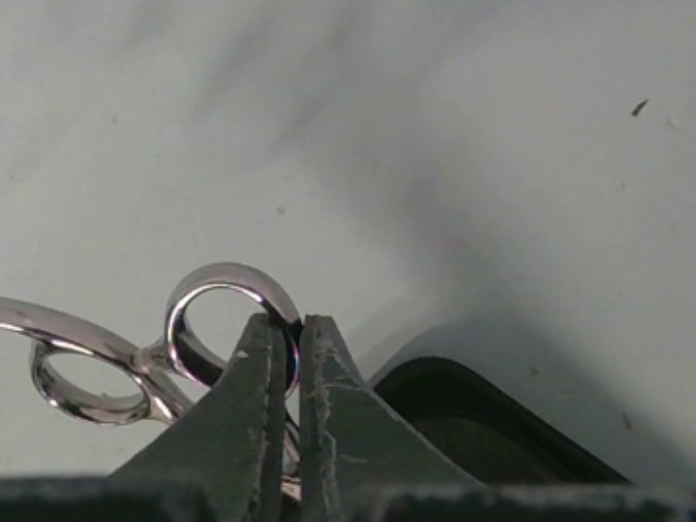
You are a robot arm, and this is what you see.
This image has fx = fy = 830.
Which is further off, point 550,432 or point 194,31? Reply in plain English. It's point 550,432.
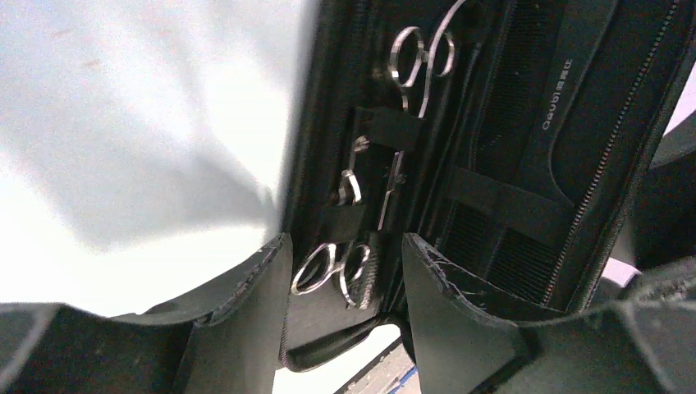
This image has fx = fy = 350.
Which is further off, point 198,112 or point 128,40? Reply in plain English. It's point 198,112.
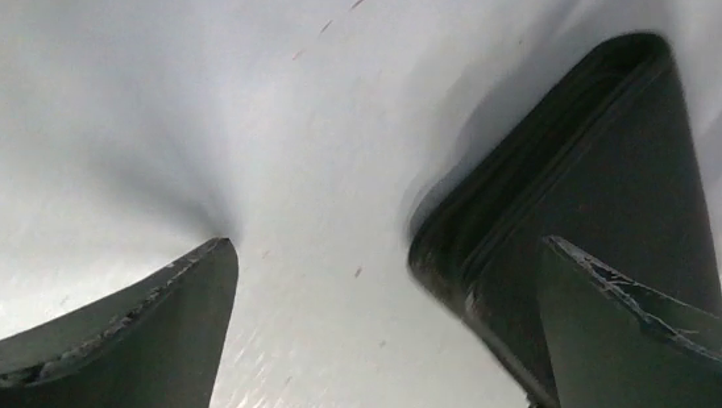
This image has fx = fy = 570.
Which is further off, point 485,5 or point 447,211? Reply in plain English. It's point 447,211.
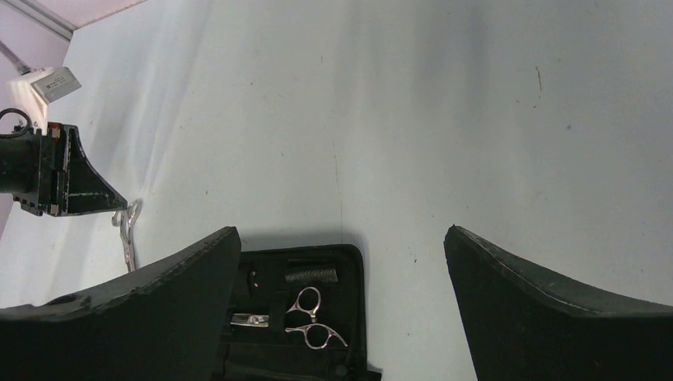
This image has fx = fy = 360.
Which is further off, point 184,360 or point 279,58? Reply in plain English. It's point 279,58.
